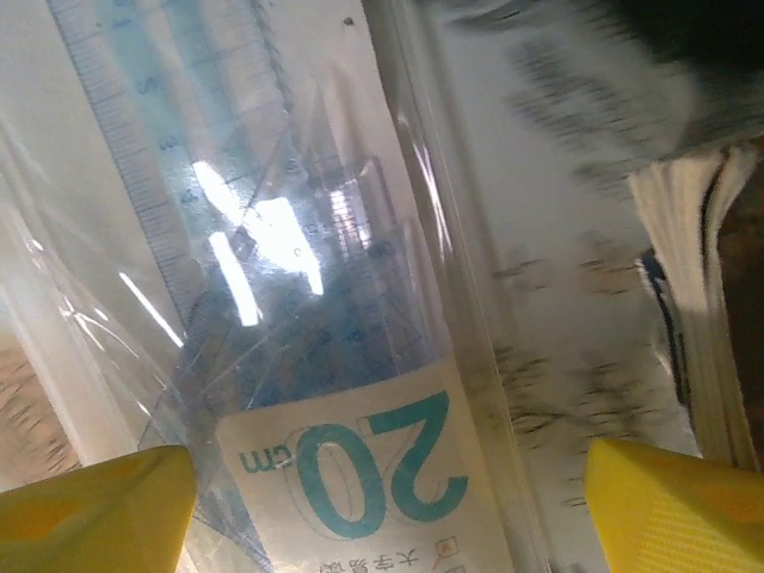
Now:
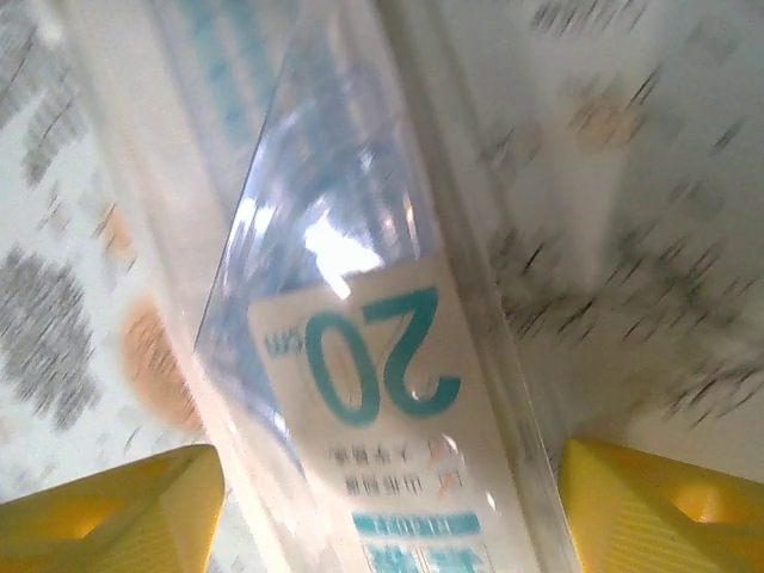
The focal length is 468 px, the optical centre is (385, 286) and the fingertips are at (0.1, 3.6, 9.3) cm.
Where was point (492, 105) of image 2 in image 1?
[513, 240]
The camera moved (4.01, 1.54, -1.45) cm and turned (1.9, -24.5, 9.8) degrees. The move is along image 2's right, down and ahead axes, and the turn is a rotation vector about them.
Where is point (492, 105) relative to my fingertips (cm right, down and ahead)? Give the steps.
Same point in image 1: (513, 240)
Lens distortion: small
Without the rotation = (513, 240) rotated by (-1.9, 24.5, -9.8) degrees = (760, 200)
Shift in x = 760 − 492 = 268 px
Pixels from centre = 760 − 385 = 375 px
Depth = (focal length × move right − pixels from centre × move ahead) ÷ shift = (468 × 4.01 − 375 × (-1.45)) ÷ 268 = (1876.68 − (-543.75)) ÷ 268 = 2420.43 ÷ 268 = 9.0 cm
Right of the camera = (x − centre x) × depth ÷ focal length = (492 − 385) × 9.0 ÷ 468 = 2.1 cm
Down from the camera = (y − centre y) × depth ÷ focal length = (105 − 286) × 9.0 ÷ 468 = -3.5 cm
From the fingertips = (right, down, depth) − fingertips = (2.1, -3.5, 9.0) − (0.1, 3.6, 9.3) = (2.0, -7.1, -0.3) cm
Between the fingers? no
